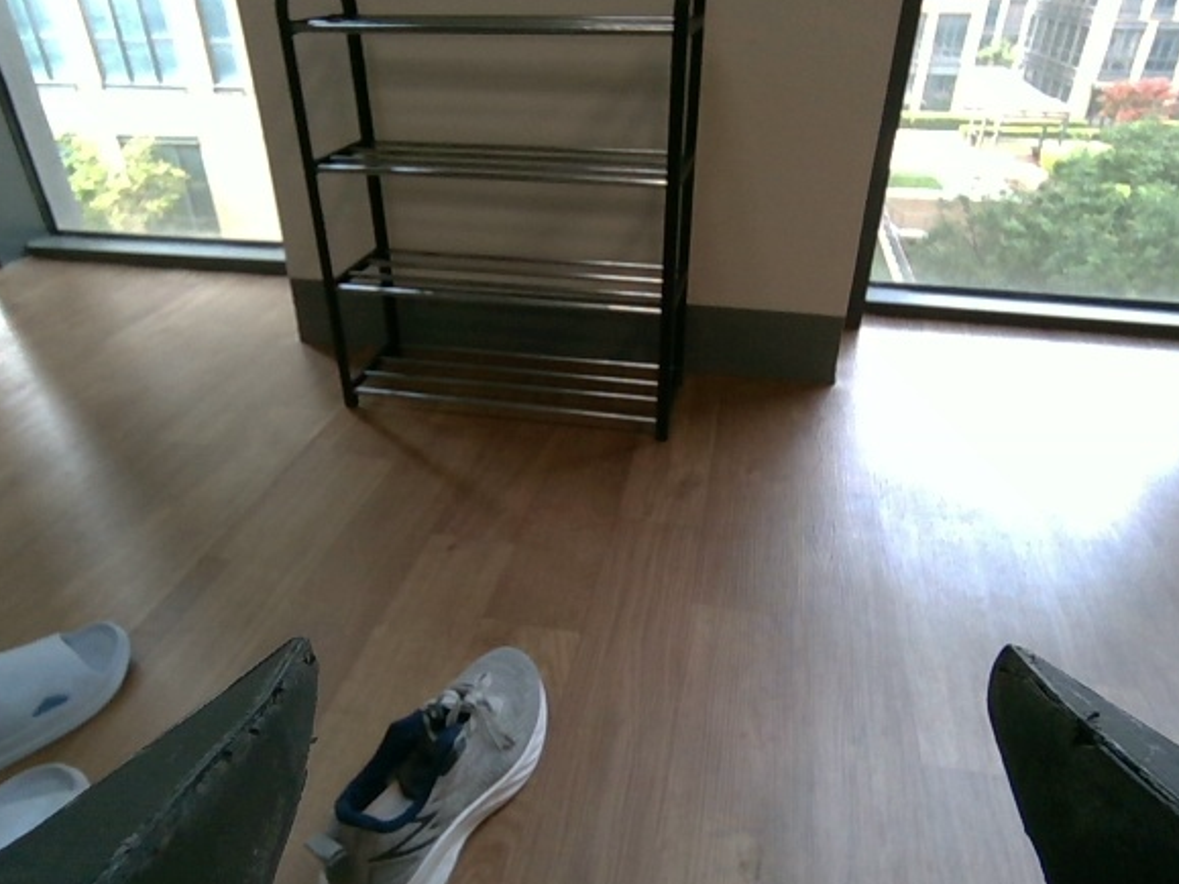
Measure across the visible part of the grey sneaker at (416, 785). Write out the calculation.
Real size ≈ 9.5 cm
Opposite edges: (375, 754), (474, 829)
Size in pixels = √((474 − 375)² + (829 − 754)²) = 124 px
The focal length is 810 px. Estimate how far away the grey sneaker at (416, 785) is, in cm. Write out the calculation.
Depth = focal length × real size ÷ size in pixels = 810 × 9.5 ÷ 124 = 62.1 cm
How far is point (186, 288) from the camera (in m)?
1.735
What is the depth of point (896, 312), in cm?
156.7
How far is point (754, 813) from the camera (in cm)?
65.7
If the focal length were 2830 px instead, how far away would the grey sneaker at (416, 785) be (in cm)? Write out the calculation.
Depth = focal length × real size ÷ size in pixels = 2830 × 9.5 ÷ 124 = 216.8 cm
